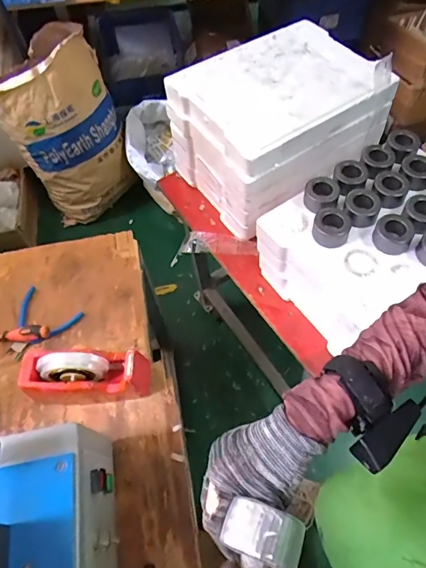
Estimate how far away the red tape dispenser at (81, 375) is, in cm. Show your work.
Endpoints: (18, 373), (151, 373)
Actual size ≈ 23.1 cm
Size in the image = 151 − 18 = 133 px
Focal length ≈ 420 px
Distance = focal length × actual size / size in the image = 420 × 23.1 / 133 = 72.9 cm
